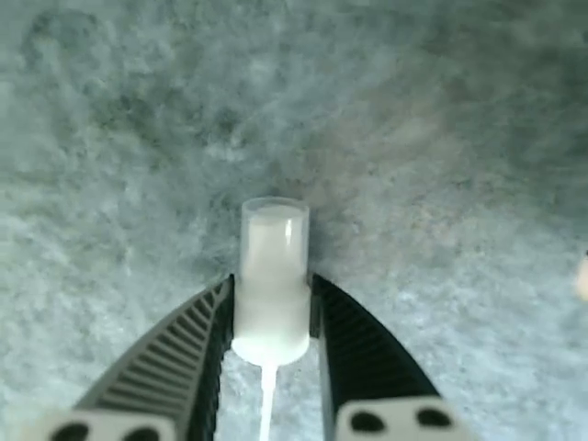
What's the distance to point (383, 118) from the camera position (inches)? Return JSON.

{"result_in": 4.5}

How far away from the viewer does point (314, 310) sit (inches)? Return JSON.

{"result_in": 4.6}

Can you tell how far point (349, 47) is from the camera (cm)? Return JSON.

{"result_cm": 10.8}

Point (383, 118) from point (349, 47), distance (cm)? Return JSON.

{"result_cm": 2.1}

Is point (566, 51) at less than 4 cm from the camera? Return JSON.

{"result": false}

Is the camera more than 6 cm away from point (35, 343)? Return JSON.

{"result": true}

